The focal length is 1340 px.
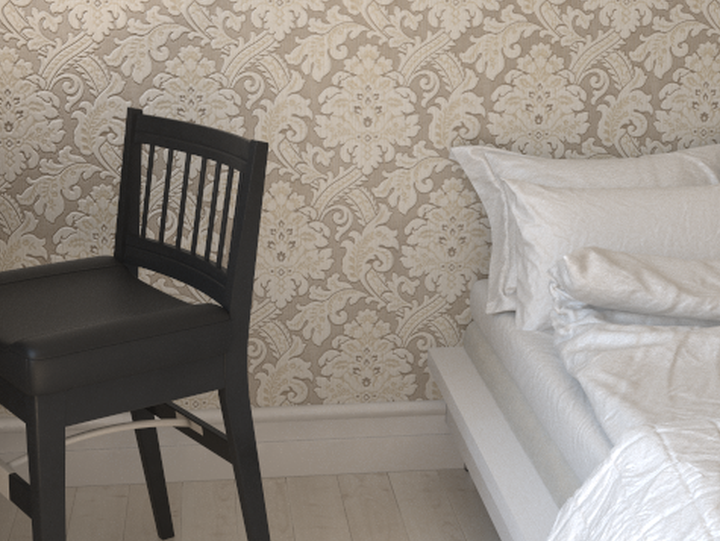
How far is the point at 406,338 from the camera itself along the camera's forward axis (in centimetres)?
296

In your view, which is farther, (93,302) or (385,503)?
(385,503)

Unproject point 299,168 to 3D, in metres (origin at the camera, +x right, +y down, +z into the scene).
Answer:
(-0.13, -0.22, 2.83)

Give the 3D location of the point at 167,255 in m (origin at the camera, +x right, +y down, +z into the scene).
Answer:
(-0.35, -0.03, 2.44)

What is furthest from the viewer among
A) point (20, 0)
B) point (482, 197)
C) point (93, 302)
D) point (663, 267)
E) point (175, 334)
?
point (482, 197)

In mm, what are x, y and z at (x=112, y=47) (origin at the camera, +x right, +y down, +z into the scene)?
(-507, -456, 2717)

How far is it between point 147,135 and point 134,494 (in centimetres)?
85

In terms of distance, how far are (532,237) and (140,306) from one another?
0.79 meters

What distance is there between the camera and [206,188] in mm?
2818

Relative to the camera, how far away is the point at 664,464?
69.0 inches

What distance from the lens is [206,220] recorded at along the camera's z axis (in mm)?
2837

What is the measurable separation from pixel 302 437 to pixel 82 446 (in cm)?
47

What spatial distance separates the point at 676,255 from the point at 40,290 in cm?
120

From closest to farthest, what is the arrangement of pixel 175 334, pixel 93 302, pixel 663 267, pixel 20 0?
pixel 175 334, pixel 93 302, pixel 663 267, pixel 20 0

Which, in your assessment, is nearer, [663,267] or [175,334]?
[175,334]

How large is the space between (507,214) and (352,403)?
0.55 metres

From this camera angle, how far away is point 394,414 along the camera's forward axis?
2.98 m

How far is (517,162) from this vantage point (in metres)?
2.78

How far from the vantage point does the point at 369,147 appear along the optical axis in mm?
2836

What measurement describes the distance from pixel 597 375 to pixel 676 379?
0.42 feet

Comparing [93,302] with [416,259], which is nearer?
[93,302]

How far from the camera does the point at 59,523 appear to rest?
6.93 ft

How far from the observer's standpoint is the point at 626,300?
240 cm
